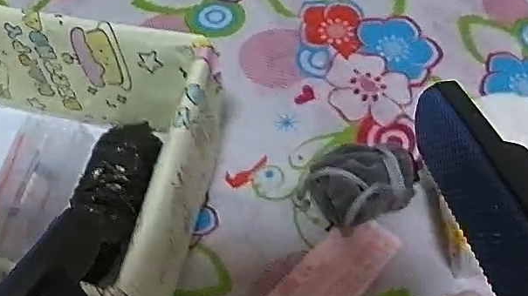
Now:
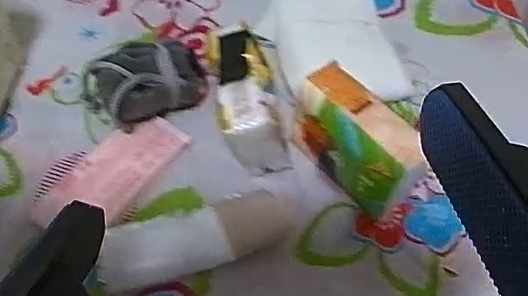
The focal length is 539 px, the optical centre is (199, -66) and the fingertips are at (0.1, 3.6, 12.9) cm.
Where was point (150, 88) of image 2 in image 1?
[381, 197]
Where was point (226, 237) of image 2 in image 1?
out of view
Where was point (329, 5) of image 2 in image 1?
[525, 115]
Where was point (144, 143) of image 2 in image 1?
[362, 247]
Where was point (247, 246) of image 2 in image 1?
out of view
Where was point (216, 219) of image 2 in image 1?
out of view
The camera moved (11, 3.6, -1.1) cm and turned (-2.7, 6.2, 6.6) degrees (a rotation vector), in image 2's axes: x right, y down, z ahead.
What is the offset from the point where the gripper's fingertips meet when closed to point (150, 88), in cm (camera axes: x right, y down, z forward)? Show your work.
In image 1: (381, 197)
Lens distortion: too large to triangulate
Estimated depth ≈ 28.0 cm
Right of the camera ≈ -2.6 cm
Down from the camera ≈ 8.3 cm
Offset = (right, down, depth) − fingertips = (-2.6, 8.3, 28.0) − (0.1, 3.6, 12.9) = (-2.7, 4.7, 15.1) cm
If I closed now, would that point be between the fingertips? no
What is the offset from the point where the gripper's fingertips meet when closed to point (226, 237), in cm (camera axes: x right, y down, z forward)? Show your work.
In image 1: out of view, so can't triangulate
Estimated depth ≈ 22.2 cm
Right of the camera ≈ 1.3 cm
Down from the camera ≈ 14.1 cm
Offset = (right, down, depth) − fingertips = (1.3, 14.1, 22.2) − (0.1, 3.6, 12.9) = (1.2, 10.5, 9.3) cm
If I closed now, would that point be between the fingertips? no
